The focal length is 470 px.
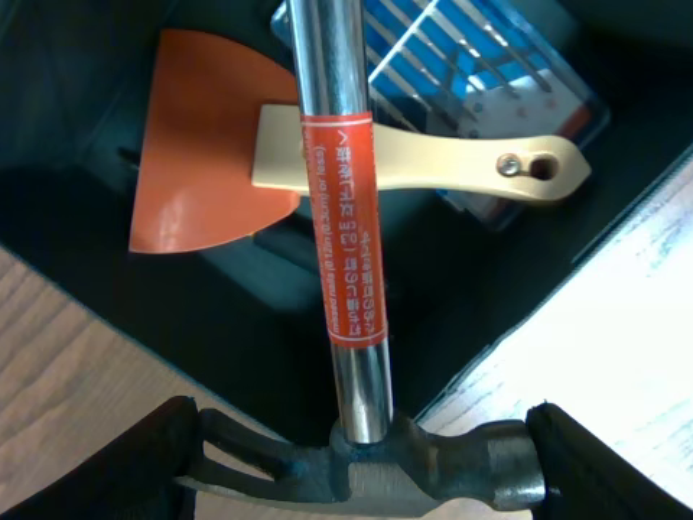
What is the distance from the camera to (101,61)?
0.191 metres

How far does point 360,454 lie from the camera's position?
0.285 feet

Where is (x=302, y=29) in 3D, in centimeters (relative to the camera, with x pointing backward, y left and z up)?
(-6.7, 0.6, 3.3)

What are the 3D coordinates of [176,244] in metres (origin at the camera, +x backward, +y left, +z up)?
(-0.201, 0.071, 0.006)

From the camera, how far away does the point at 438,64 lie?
7.83 inches

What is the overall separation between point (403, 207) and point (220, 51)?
103 millimetres

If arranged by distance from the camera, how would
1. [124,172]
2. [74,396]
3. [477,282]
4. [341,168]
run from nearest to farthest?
[341,168] → [477,282] → [124,172] → [74,396]

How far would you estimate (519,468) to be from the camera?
8.3 centimetres

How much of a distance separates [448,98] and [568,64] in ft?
0.171

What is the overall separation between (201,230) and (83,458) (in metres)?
0.183

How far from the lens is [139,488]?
0.069 m

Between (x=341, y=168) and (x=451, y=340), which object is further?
(x=451, y=340)

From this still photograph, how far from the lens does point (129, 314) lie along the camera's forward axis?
0.578 ft

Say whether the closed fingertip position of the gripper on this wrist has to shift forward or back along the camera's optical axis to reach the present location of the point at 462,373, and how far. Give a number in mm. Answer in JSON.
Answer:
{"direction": "forward", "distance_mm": 65}

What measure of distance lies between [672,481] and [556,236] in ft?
0.635

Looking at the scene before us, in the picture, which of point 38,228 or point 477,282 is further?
point 477,282

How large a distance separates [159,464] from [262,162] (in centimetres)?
13.6

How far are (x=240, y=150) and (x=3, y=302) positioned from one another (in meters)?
0.169

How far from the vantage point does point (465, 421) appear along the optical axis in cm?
25.4

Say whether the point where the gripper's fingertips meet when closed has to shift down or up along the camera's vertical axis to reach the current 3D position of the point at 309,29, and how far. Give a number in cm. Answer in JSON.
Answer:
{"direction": "up", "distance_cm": 6.6}

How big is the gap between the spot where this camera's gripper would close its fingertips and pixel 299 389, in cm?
11.8

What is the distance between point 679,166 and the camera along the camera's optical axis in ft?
0.439

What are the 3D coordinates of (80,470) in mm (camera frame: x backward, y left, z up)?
(-66, 37, -29)

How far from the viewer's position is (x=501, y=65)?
0.197 meters

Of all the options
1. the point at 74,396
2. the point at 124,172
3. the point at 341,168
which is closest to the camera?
the point at 341,168

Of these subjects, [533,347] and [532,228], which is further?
[533,347]

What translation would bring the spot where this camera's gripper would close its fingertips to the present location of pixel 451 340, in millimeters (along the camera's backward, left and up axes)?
(-91, -38, 2)
